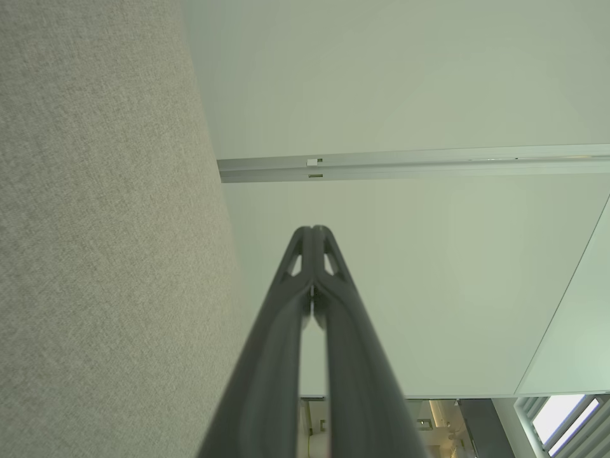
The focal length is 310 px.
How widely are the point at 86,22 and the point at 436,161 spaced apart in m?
0.640

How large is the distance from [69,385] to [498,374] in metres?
1.197

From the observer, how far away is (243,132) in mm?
667

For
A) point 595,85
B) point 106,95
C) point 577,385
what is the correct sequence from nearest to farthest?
point 106,95 → point 595,85 → point 577,385

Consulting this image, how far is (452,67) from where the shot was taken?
1.807 ft

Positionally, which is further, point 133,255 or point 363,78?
point 363,78

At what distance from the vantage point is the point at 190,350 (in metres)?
0.294

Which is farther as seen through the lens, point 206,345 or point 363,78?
point 363,78

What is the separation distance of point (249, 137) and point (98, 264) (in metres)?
0.540

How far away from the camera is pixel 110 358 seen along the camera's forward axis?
0.190m

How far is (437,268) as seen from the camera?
80.6 cm

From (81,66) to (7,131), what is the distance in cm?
6.5

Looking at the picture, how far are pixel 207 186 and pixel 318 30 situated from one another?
38.4 cm

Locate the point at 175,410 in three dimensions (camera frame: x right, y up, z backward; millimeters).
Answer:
(-111, -156, -265)

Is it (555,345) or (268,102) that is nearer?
(268,102)

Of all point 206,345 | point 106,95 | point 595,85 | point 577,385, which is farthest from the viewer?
point 577,385

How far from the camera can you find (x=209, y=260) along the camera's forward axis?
34.9cm

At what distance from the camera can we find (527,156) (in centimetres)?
63.8

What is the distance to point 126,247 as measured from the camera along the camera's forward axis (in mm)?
208

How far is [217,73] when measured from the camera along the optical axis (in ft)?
1.952

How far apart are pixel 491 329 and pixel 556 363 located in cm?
29.0

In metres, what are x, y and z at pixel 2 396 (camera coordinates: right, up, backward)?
(-0.129, -0.072, -0.125)

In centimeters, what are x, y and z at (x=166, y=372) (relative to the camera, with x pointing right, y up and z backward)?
(-11.3, -11.8, -25.3)
